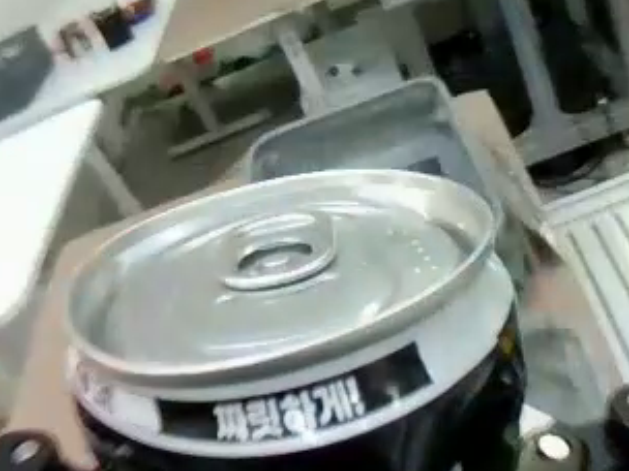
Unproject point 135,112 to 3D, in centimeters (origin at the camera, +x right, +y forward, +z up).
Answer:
(-85.5, 347.0, 57.9)

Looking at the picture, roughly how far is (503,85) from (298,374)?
2.142m

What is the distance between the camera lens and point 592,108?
193.9cm

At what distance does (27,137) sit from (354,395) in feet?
4.709

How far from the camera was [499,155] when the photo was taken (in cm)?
77.4

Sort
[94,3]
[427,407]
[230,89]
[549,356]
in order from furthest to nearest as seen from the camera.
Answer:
[230,89]
[94,3]
[549,356]
[427,407]

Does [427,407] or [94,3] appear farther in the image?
[94,3]

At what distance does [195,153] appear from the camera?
9.652 ft

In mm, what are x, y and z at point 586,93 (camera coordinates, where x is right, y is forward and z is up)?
(766, 1989, 391)

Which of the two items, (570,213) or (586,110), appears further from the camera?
(586,110)

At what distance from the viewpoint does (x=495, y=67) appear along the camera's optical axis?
2202 millimetres

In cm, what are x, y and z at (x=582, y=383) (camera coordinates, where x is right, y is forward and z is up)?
(17.3, 46.2, -9.8)

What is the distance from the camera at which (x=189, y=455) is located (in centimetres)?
9.2

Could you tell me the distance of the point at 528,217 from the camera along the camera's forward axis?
2.096 ft

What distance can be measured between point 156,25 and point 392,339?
1.905 m

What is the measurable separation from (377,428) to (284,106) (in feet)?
9.535

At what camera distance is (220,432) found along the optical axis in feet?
0.297

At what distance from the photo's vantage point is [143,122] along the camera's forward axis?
10.993 ft

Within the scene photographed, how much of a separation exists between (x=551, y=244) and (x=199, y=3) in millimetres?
1458

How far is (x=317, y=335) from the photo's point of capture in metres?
0.093

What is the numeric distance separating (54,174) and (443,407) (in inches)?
47.70

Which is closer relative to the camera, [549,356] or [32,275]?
[549,356]

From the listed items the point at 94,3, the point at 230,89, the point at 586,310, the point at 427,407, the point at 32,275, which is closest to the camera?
the point at 427,407
